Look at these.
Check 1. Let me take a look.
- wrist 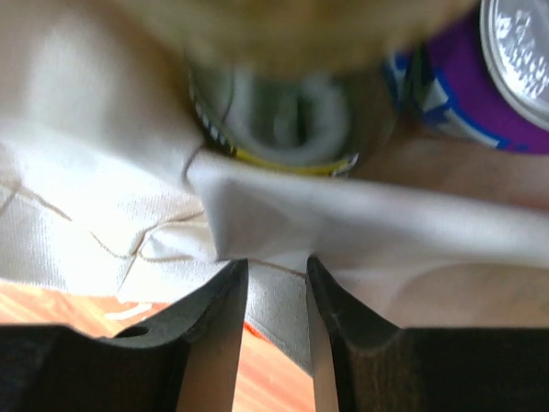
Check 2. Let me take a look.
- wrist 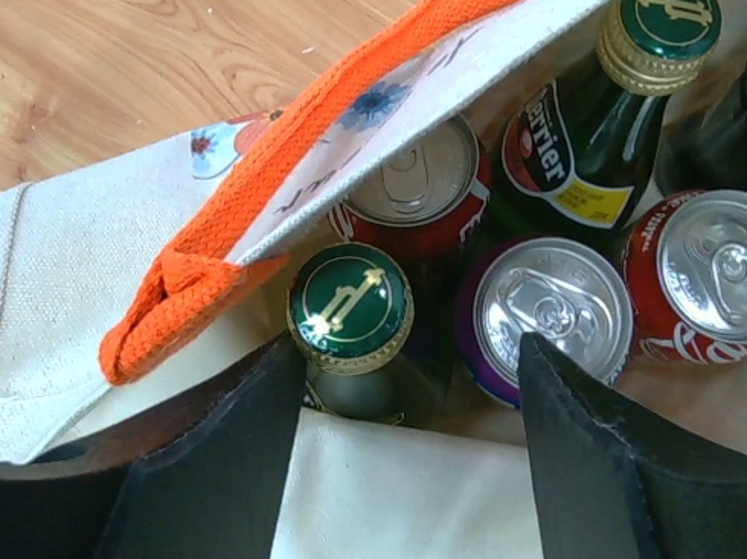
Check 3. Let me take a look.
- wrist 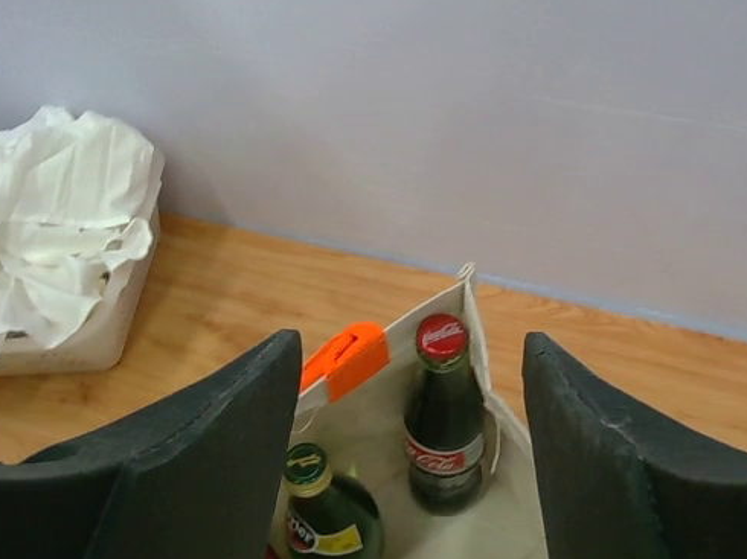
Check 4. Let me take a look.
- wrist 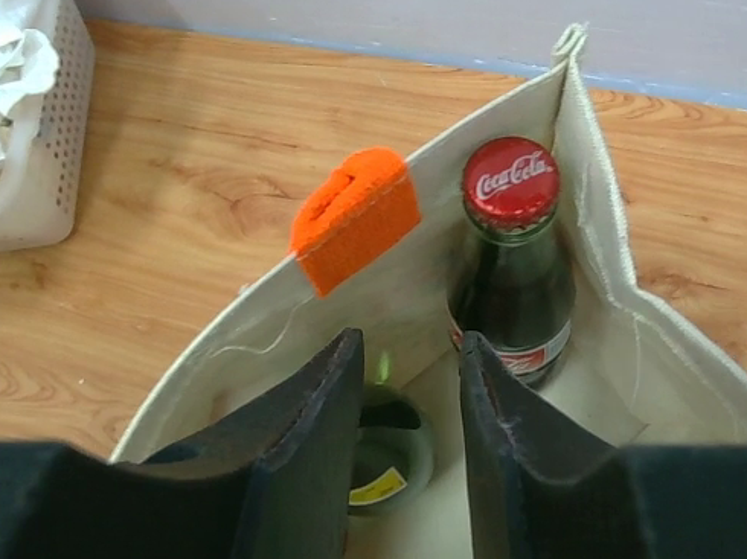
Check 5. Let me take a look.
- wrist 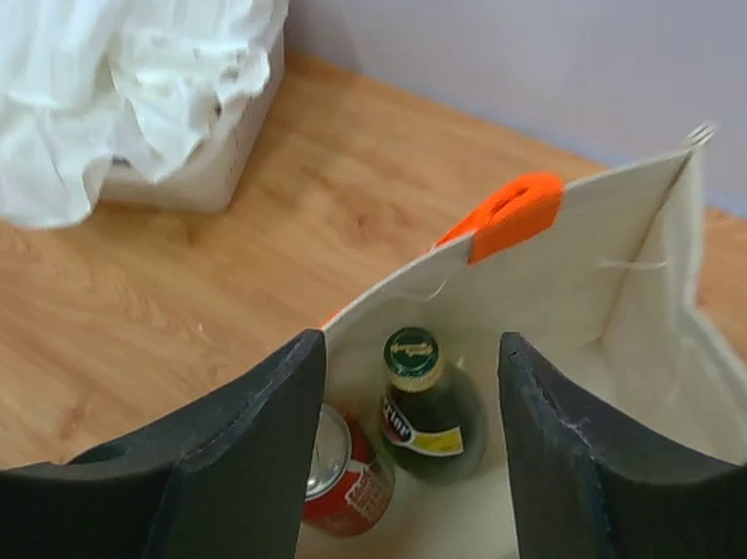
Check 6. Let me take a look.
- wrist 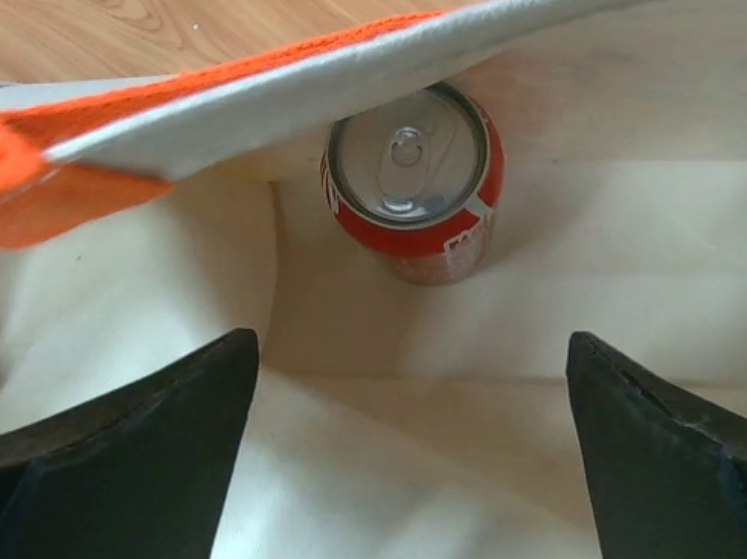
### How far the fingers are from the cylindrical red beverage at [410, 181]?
6.5 cm.

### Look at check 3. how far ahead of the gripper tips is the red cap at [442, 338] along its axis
10.2 cm.

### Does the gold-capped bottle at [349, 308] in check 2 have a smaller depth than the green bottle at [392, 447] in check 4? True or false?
True.

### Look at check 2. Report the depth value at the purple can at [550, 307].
20.4 cm.

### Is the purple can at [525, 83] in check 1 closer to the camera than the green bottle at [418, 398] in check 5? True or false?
True.

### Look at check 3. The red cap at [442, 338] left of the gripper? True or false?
False.

